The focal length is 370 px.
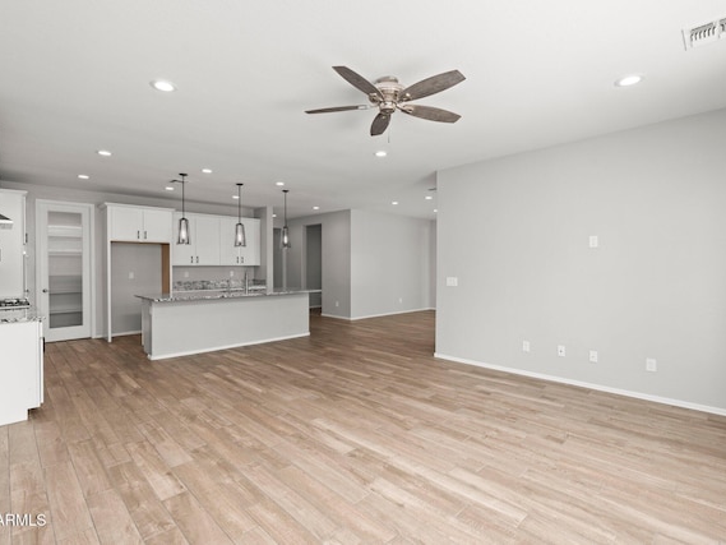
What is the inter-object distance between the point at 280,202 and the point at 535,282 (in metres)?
5.47

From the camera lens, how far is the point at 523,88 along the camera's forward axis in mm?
2831

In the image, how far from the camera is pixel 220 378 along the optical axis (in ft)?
14.3

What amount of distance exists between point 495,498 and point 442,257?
11.6ft

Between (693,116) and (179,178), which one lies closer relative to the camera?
(693,116)

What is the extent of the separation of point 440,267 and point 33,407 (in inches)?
186

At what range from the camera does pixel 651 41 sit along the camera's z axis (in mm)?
2222

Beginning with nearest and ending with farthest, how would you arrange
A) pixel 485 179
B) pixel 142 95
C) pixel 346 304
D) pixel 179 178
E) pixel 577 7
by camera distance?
1. pixel 577 7
2. pixel 142 95
3. pixel 485 179
4. pixel 179 178
5. pixel 346 304

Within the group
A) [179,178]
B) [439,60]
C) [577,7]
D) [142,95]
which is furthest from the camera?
[179,178]

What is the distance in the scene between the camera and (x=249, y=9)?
1.95 m

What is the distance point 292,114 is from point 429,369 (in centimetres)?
338

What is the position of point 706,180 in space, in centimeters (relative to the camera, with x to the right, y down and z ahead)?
(314, -84, 336)

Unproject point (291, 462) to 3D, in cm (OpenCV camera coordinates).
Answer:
(-49, 129, 249)

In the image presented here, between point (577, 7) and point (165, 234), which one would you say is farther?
point (165, 234)

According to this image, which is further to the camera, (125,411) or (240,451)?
(125,411)

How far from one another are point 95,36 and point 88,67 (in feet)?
1.44

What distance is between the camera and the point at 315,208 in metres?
8.86

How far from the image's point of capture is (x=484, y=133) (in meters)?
3.79

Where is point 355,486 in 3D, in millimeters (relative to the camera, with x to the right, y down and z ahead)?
(-47, 1297, 2222)

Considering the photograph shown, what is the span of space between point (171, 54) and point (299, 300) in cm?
495

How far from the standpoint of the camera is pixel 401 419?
3.21 meters

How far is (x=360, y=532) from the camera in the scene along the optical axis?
6.04 ft

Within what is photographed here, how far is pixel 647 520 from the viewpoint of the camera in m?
1.95
